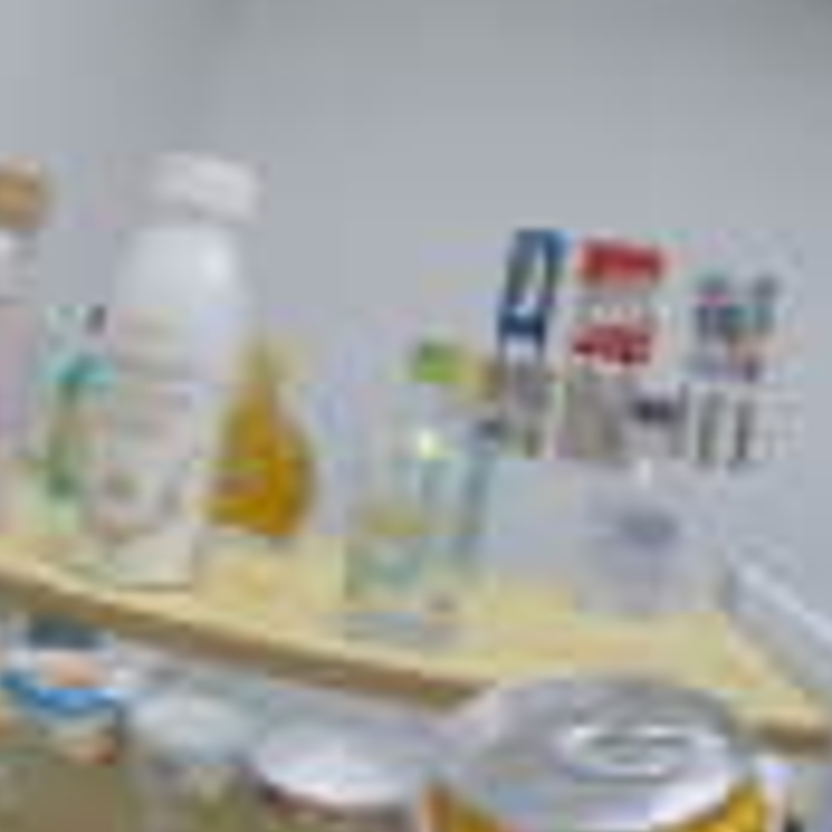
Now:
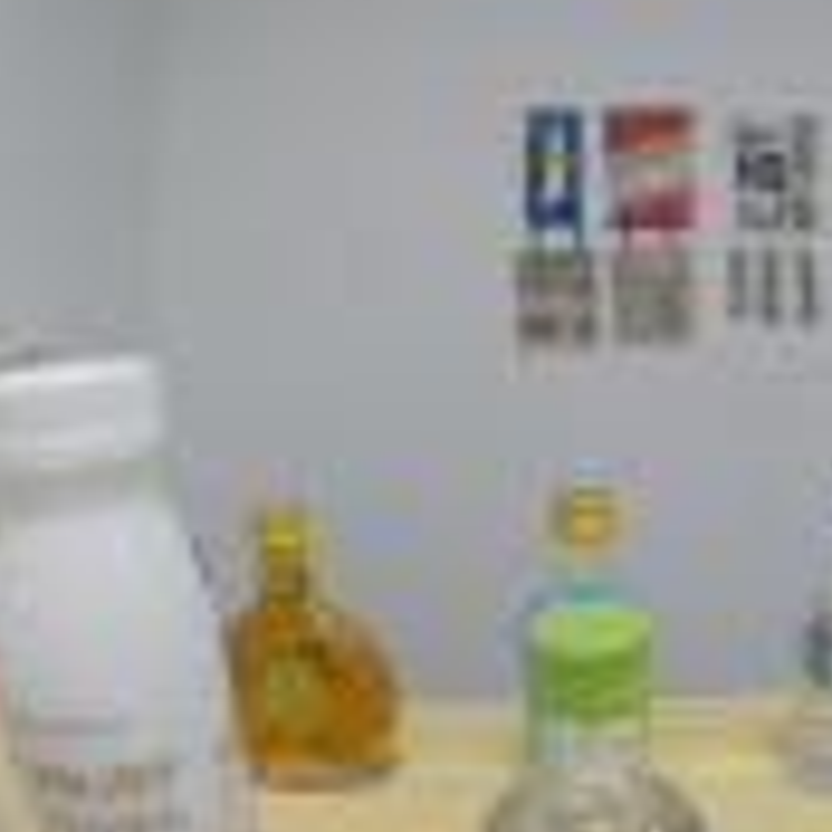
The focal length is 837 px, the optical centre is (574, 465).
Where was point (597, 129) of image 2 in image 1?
[578, 257]
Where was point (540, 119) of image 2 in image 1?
[528, 237]
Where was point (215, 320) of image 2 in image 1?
hidden
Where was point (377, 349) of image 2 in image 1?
[339, 418]
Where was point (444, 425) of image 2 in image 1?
hidden
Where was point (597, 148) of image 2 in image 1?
[574, 274]
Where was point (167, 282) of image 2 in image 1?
hidden
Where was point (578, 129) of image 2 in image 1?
[560, 253]
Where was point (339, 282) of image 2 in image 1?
[317, 349]
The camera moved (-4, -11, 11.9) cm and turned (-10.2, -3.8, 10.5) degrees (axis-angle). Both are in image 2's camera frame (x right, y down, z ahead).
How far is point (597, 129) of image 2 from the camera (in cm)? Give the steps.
Same point in image 1: (578, 257)
Lens distortion: too large to triangulate
Estimated depth ≈ 181.8 cm
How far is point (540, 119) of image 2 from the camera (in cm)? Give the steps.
Same point in image 1: (528, 237)
Lens distortion: too large to triangulate
Estimated depth ≈ 181.5 cm
